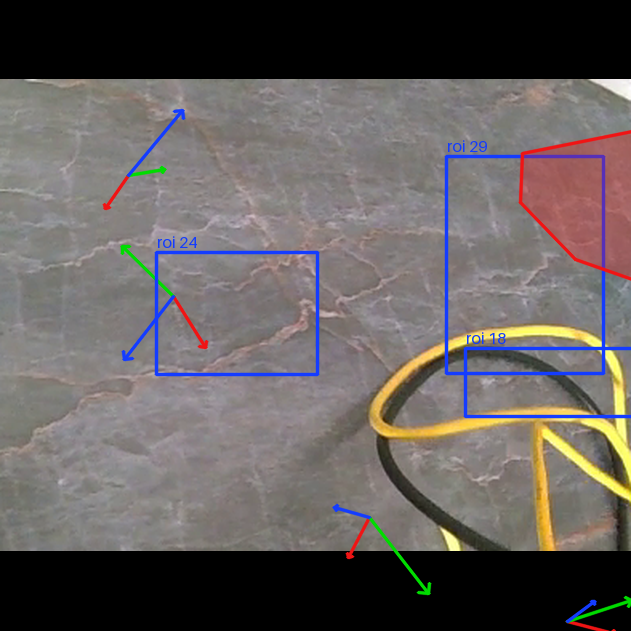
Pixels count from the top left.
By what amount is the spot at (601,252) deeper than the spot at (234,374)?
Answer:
0.090 m.
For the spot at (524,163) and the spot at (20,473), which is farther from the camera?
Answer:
The spot at (524,163).
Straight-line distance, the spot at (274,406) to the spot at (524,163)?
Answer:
0.146 m.
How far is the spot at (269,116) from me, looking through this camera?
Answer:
0.194 m.
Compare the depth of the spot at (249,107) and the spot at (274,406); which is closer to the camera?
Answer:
The spot at (274,406).
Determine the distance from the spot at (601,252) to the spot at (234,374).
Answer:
0.166 m.
